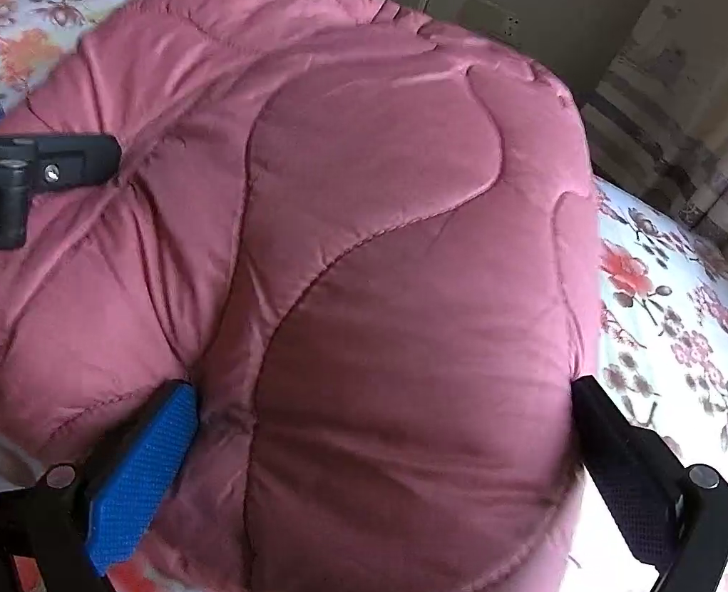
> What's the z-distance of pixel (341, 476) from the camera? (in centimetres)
8.7 cm
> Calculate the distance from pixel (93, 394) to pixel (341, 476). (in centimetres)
6.5 cm
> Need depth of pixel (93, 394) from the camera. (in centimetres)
9.4 cm
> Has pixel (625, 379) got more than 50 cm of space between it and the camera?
no
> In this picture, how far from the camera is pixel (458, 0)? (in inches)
34.8 in
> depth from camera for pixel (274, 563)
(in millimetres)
82 mm
